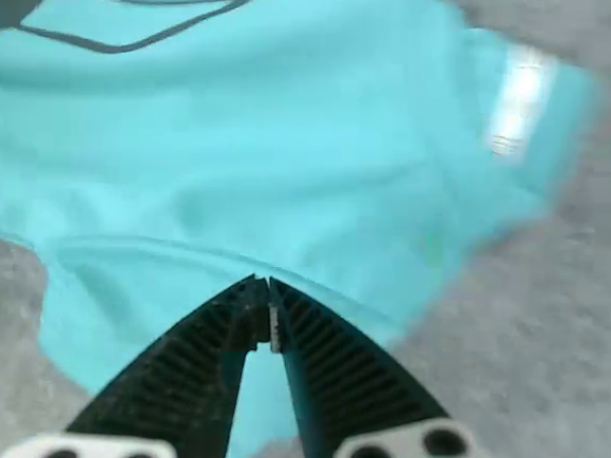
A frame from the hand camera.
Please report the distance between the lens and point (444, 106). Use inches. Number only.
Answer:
7.2
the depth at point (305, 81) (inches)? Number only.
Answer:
6.9
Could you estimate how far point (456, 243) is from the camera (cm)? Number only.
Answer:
20.3
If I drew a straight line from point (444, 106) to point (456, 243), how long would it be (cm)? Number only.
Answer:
5.7
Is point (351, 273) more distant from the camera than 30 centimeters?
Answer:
No.
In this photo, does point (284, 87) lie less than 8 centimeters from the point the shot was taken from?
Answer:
No.
